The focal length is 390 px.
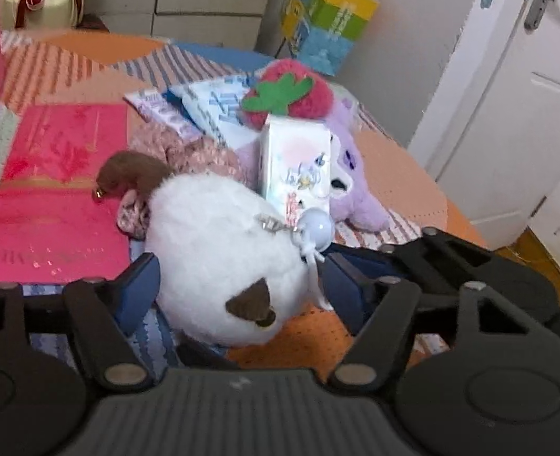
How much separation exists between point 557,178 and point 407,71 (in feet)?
3.174

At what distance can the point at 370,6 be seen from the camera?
65.7cm

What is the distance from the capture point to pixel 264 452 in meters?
0.048

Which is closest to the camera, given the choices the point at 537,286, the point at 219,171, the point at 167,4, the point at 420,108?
the point at 537,286

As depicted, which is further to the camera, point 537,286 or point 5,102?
point 5,102

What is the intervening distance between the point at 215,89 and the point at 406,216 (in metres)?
0.190

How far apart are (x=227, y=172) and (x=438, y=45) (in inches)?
22.62

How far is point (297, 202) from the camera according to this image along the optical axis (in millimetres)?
224

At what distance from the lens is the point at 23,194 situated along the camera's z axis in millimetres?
206

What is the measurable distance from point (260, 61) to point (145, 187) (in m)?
0.335

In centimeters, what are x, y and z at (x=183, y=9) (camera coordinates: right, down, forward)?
(-25.3, -58.1, 91.2)

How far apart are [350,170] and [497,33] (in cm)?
56.9

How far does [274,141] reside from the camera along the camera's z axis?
0.223 meters

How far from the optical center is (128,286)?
0.371ft

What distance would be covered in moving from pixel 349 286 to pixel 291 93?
17.7cm

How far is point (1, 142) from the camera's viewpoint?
22.9cm

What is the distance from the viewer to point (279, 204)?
0.220 metres

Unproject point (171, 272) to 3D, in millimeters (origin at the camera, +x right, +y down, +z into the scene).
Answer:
(-44, 19, 157)

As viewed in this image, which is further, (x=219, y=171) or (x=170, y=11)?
(x=170, y=11)

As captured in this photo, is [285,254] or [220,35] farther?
[220,35]

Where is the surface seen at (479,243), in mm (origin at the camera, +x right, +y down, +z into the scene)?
(182, 20, 326)

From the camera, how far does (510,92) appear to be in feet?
2.345

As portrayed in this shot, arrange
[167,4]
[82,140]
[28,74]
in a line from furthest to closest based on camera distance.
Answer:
[167,4]
[28,74]
[82,140]
